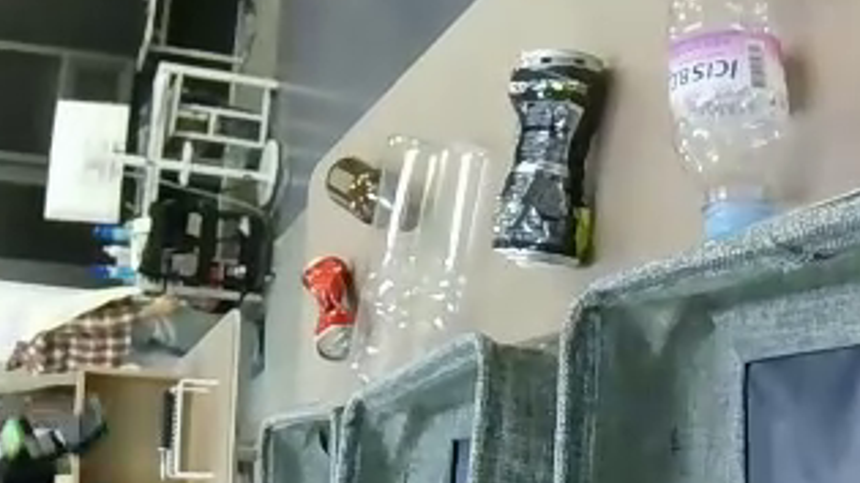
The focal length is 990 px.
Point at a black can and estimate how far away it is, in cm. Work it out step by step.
Pixel: (544, 222)
Edge pixels: (540, 262), (562, 51)
Apparent size = sqrt((562 - 540)**2 + (262 - 51)**2) = 212 px
Real size ~ 12.9 cm
Depth = focal length * real size / apparent size = 990 * 12.9 / 212 = 60.2 cm
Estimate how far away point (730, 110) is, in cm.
42.0
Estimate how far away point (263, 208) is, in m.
5.12
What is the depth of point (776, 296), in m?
0.41
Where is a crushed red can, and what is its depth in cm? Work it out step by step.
Pixel: (326, 276)
Edge pixels: (324, 257), (343, 359)
Apparent size = sqrt((343 - 324)**2 + (359 - 257)**2) = 104 px
Real size ~ 11.2 cm
Depth = focal length * real size / apparent size = 990 * 11.2 / 104 = 106.6 cm
